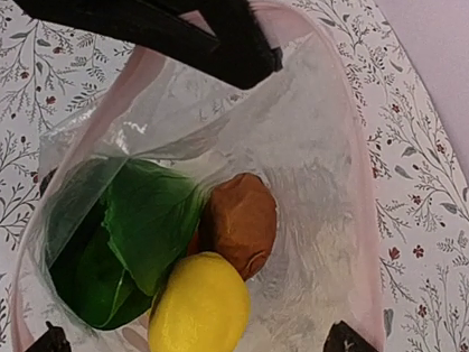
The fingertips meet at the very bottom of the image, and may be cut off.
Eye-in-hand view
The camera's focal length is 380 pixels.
To grasp the leafy green vegetable at (118, 238), the jaws have to slide left.
The separation between the fingertips and the yellow lemon at (199, 314) measures 0.124 meters.
The leafy green vegetable at (118, 238) lies ahead of the gripper tips, along the gripper axis, by 0.075 meters.
